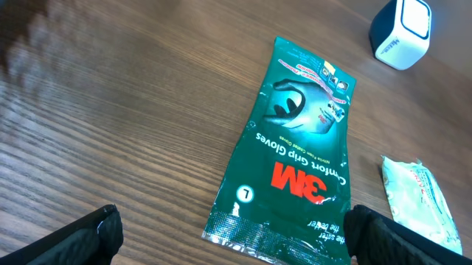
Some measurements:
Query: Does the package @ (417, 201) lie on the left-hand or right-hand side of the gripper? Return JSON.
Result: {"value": "right"}
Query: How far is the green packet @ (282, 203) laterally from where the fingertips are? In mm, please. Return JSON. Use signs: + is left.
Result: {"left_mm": -43}
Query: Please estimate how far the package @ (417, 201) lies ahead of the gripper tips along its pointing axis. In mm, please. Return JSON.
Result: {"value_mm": 148}
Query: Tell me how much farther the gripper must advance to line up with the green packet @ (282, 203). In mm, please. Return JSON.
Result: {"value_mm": 100}
